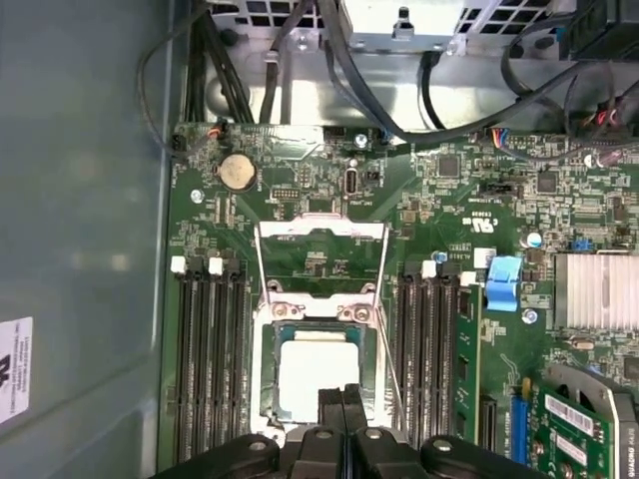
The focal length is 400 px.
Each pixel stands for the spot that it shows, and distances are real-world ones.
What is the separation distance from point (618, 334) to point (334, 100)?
0.217m

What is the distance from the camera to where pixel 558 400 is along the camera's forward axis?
188mm

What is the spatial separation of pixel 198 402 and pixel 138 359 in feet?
0.145

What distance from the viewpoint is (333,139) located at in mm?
232

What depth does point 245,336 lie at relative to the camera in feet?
0.741

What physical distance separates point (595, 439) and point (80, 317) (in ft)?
0.702

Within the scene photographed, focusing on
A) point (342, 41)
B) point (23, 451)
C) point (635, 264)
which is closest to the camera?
point (23, 451)

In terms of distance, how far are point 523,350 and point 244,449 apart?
0.620ft

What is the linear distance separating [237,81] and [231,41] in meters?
0.030

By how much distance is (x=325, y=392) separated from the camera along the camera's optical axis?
0.492ft

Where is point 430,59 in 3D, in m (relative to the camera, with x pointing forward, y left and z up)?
(0.238, -0.068, 0.111)

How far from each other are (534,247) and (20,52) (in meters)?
0.247

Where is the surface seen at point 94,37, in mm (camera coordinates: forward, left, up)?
(151, 86, 80)

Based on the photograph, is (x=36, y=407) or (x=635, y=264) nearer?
(x=36, y=407)

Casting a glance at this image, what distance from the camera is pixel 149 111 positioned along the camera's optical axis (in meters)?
0.206

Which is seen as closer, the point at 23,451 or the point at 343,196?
the point at 23,451

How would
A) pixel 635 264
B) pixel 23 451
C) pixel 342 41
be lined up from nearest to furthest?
pixel 23 451 < pixel 342 41 < pixel 635 264

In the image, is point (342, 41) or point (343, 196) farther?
point (343, 196)

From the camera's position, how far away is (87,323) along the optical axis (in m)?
0.157

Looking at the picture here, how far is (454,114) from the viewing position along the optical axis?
246 mm

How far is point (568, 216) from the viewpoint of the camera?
229 mm

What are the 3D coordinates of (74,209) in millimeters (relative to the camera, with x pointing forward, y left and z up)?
(144, 89, 13)

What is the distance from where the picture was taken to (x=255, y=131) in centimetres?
23.3
